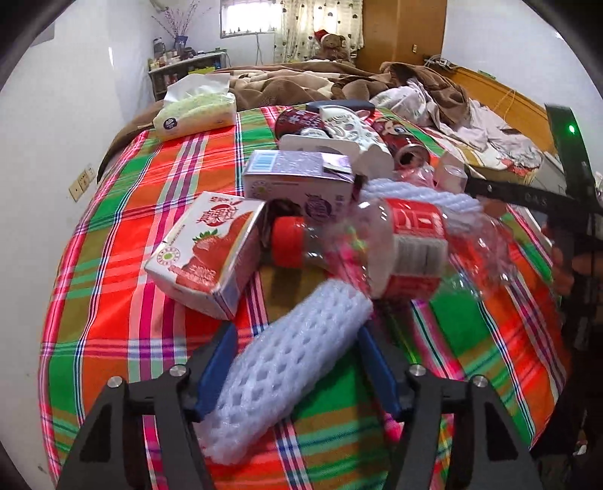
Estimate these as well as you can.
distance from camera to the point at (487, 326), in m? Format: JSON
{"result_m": 0.128}
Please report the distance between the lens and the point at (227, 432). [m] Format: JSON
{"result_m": 0.070}
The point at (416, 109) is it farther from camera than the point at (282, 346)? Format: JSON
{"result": true}
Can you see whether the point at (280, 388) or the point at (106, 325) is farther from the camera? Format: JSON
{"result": "point at (106, 325)"}
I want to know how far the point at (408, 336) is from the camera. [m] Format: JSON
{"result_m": 0.128}
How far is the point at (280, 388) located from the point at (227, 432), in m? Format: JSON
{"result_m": 0.030}
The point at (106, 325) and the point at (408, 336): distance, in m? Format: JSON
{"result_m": 0.207}
